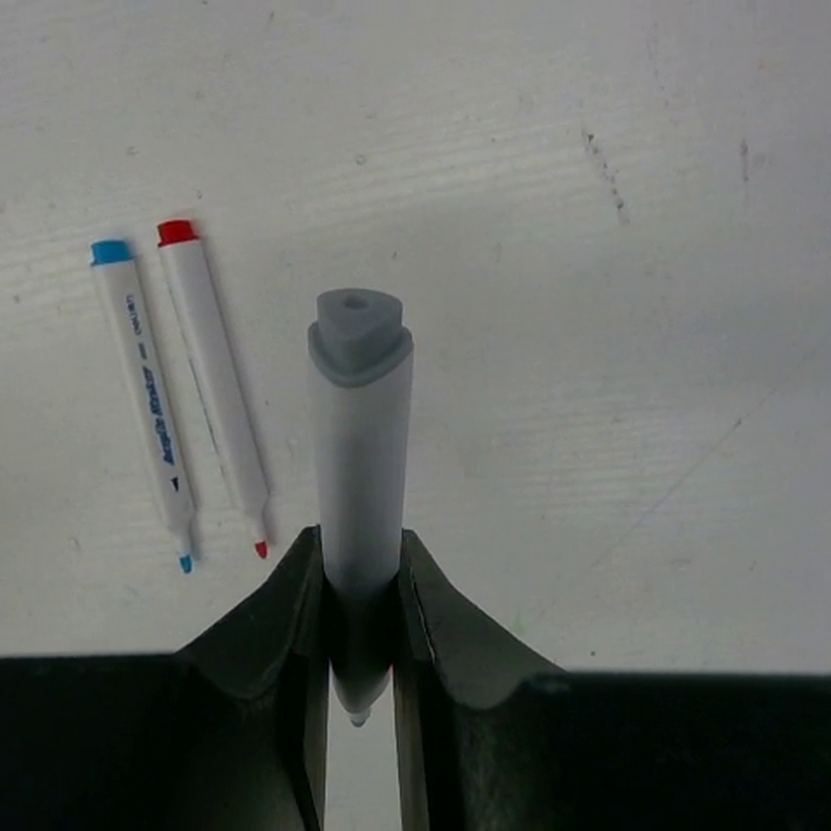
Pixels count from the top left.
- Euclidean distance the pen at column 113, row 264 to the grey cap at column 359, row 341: 14 centimeters
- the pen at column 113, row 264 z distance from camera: 20 centimeters
